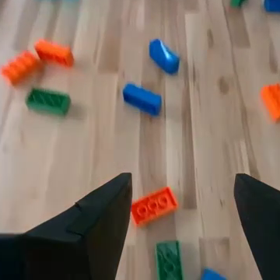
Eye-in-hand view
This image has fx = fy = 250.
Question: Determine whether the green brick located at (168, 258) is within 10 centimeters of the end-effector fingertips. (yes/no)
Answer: No.

